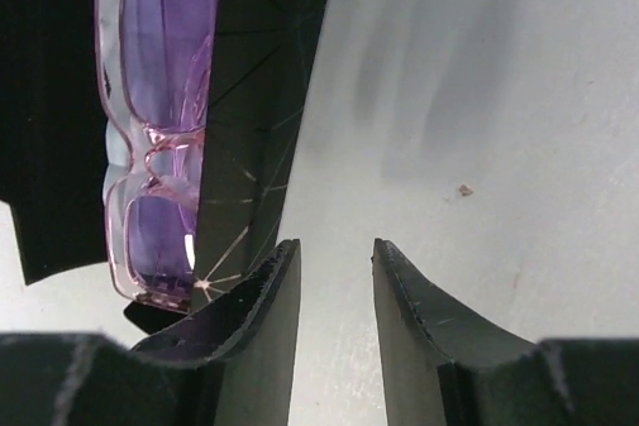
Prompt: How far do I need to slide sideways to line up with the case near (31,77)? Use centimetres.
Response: From here, 10.3 cm to the left.

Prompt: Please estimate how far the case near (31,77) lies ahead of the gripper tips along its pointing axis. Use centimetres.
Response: Approx. 5.4 cm.

